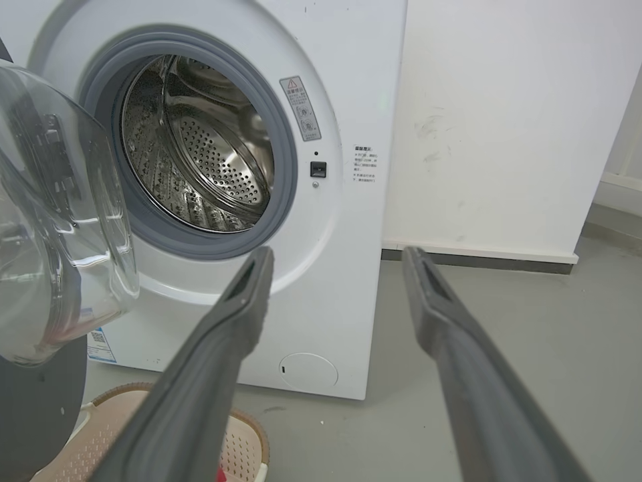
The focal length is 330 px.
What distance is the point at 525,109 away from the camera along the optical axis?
88.1 cm

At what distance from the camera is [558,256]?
105.3cm

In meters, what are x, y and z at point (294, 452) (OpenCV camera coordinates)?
(-0.048, 0.381, 0.596)

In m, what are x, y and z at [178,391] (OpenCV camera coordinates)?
(-0.028, 0.030, 0.066)

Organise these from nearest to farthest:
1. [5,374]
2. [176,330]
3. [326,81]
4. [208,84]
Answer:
[5,374], [326,81], [176,330], [208,84]

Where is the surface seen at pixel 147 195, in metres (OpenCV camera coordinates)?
(-0.319, -0.084, 0.613)

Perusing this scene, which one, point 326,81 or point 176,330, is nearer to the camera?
point 326,81

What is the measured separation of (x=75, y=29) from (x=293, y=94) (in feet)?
1.023

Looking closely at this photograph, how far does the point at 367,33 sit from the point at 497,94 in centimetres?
69.3

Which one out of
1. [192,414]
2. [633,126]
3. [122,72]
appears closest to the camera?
[192,414]

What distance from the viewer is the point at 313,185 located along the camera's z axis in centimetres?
47.1

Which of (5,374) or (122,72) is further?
(122,72)

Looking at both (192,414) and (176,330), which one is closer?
(192,414)

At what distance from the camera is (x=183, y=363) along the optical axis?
0.072 m

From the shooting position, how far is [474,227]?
1.062m

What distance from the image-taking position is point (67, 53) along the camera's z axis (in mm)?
451

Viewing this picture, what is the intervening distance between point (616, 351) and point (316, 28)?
1001 millimetres

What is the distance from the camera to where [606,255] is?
119.4cm

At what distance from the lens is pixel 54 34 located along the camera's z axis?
17.31 inches

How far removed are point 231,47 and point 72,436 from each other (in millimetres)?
586

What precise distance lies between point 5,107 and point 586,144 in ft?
3.947

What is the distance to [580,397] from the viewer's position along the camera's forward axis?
67.5 cm

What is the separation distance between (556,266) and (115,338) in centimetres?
128.0
